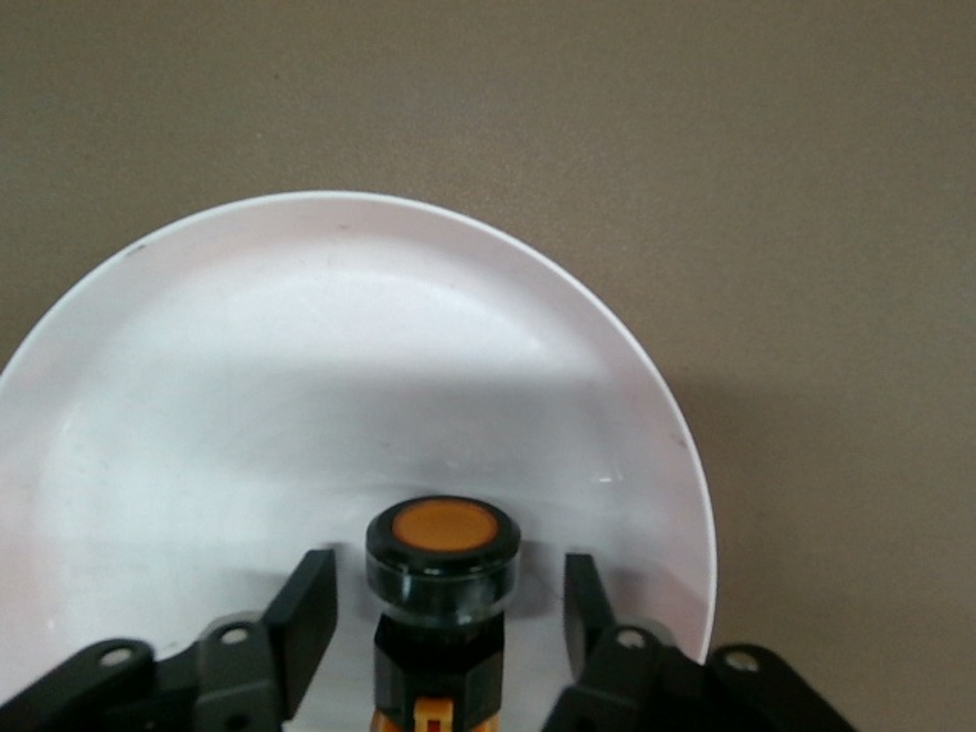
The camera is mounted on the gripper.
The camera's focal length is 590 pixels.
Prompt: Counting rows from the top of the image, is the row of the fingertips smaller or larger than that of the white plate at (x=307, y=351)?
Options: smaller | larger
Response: larger

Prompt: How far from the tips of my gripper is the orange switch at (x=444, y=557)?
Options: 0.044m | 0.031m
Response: 0.044m

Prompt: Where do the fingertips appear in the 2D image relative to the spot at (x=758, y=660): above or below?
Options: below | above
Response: above

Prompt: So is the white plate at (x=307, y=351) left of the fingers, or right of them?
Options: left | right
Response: left

